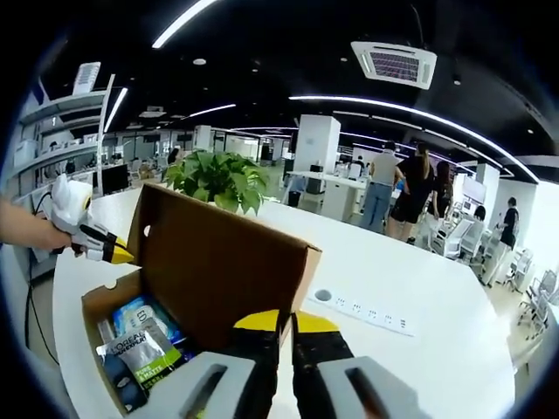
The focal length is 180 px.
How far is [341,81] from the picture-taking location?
2595 millimetres

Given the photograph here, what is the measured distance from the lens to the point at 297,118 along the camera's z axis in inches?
202.54

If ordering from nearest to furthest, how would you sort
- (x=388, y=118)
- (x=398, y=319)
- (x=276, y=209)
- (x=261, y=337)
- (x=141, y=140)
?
(x=261, y=337) → (x=398, y=319) → (x=276, y=209) → (x=388, y=118) → (x=141, y=140)

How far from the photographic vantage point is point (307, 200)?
14.570 ft

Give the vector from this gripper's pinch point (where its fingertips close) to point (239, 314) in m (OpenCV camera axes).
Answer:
(-0.053, 0.027, 0.023)

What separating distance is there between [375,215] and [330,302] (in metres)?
2.446

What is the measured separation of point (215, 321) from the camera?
167mm

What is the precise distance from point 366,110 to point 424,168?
3272 millimetres

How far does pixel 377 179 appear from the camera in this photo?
232.2 cm

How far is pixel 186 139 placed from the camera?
5562 mm

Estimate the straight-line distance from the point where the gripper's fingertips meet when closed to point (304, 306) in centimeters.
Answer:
27.7

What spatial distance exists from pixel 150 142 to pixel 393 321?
714.5 cm

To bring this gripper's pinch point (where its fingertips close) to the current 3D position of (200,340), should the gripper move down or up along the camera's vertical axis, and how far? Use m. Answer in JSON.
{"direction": "down", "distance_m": 0.088}

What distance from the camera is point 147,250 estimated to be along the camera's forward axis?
253 mm

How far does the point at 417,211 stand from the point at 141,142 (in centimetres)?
742.6

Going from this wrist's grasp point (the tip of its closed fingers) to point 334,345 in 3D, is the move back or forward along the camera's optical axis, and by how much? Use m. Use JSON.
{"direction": "back", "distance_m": 0.060}

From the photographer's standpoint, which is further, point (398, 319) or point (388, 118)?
point (388, 118)

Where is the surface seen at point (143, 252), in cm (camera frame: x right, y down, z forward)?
(-25.6, 5.1, 26.0)

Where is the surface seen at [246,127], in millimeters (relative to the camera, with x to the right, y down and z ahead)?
(-1314, -3316, 5592)

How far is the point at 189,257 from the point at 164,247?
70 millimetres

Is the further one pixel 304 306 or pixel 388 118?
pixel 388 118

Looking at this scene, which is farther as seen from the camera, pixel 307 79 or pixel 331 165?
pixel 331 165

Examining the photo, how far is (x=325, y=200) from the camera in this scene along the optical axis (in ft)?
10.400

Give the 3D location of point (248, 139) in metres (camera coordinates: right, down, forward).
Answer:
(-1.235, -2.882, 5.653)

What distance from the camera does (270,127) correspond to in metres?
5.427

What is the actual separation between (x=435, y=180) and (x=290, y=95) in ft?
11.635

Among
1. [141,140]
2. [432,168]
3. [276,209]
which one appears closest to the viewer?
[276,209]
